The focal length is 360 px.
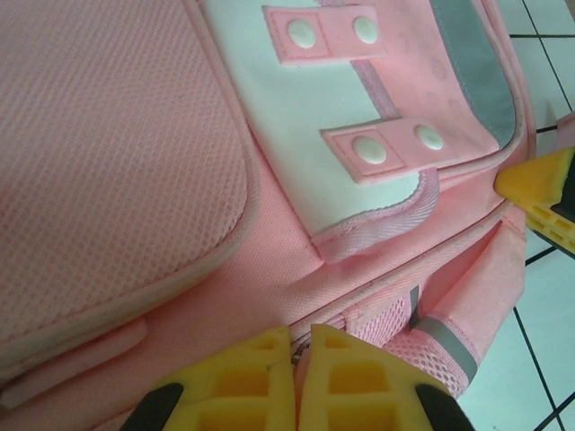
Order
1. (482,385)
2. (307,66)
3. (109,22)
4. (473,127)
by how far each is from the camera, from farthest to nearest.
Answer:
(482,385) → (473,127) → (307,66) → (109,22)

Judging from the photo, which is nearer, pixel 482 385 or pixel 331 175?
pixel 331 175

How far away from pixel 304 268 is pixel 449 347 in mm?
93

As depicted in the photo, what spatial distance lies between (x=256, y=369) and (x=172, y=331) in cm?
3.6

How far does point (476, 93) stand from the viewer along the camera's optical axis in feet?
0.611

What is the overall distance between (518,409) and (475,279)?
0.124 m

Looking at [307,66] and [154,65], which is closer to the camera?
[154,65]

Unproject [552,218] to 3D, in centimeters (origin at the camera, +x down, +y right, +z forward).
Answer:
(0.1, 13.9, 18.3)

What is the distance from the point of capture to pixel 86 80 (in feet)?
0.313

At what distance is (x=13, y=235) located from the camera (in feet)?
0.261

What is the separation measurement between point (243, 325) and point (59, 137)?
0.229ft

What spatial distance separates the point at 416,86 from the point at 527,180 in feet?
0.277

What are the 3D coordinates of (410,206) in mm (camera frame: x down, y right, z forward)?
(-4, 45, 129)

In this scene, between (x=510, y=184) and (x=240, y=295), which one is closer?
(x=240, y=295)

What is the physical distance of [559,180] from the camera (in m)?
0.179

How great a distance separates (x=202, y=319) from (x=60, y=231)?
43 mm

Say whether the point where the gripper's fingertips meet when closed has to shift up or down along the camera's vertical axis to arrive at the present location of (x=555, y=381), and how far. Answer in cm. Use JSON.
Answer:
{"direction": "down", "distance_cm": 8.4}

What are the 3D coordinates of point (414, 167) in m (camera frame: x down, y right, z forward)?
(-0.019, 0.049, 0.134)

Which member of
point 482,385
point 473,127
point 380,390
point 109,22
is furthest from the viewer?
point 482,385

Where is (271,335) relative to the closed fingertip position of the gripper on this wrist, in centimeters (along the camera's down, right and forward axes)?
(-0.6, -0.5, -0.9)

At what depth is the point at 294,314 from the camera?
0.356 ft

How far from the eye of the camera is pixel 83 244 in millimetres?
85

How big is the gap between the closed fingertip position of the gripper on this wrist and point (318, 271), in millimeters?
30

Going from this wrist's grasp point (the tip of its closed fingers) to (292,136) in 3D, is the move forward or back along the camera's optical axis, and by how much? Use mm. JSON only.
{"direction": "forward", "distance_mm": 28}

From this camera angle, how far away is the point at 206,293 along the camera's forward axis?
10.3 cm

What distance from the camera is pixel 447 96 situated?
0.176 metres

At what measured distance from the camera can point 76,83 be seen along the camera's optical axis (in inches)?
3.70
